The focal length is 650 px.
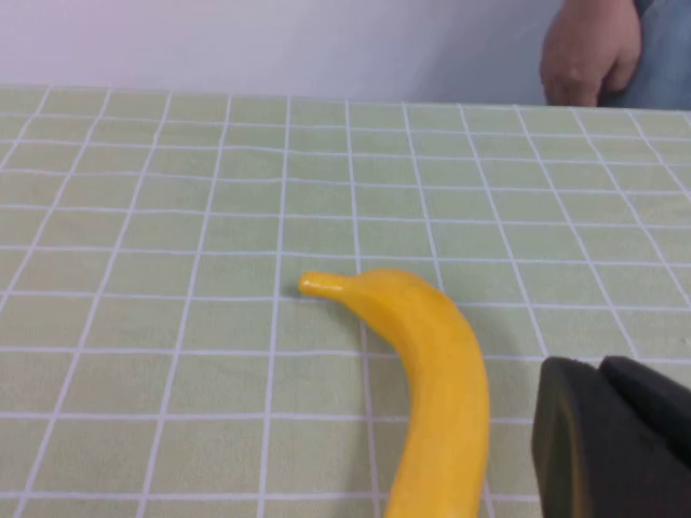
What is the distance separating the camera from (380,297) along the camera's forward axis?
340 mm

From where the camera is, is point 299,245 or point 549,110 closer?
point 299,245

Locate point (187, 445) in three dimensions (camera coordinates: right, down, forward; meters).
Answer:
(-0.071, 0.079, 0.301)

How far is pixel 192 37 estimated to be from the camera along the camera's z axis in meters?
0.724

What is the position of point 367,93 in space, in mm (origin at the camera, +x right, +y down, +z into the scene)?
(31, -214, 779)

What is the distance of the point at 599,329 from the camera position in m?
0.370

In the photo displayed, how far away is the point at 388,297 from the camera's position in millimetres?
338

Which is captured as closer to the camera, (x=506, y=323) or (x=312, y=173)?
(x=506, y=323)

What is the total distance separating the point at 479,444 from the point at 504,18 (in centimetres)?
60.5

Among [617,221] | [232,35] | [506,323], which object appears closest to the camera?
[506,323]

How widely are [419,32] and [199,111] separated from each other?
32.7 cm

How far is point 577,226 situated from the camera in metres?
0.442

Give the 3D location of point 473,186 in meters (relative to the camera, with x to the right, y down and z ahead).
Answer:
(0.094, -0.063, 0.470)

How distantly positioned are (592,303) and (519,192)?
0.372 feet

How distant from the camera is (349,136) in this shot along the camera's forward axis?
51.4cm

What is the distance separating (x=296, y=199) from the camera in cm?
44.8

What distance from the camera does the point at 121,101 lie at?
0.535 metres

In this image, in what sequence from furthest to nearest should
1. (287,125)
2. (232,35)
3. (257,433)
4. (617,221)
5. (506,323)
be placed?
(232,35) → (287,125) → (617,221) → (506,323) → (257,433)

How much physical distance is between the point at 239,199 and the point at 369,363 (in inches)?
6.46

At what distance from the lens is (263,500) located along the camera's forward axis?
0.927 feet

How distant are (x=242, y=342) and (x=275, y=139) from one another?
20.9 centimetres

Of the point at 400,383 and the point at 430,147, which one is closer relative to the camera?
the point at 400,383

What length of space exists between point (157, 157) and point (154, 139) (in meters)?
0.025
